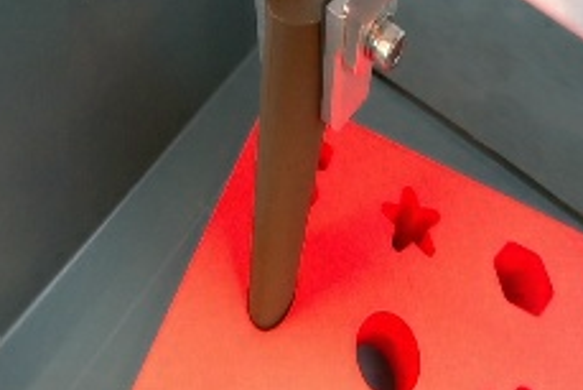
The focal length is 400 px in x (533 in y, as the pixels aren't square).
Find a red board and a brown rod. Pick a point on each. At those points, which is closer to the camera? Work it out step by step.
Red board: pixel (484, 314), depth ~ 22.7 cm
Brown rod: pixel (291, 100), depth ~ 12.4 cm
Comparison: 12.4 < 22.7
Closer to the camera: brown rod
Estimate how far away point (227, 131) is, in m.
0.333
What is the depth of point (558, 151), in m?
0.314
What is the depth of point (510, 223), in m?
0.254
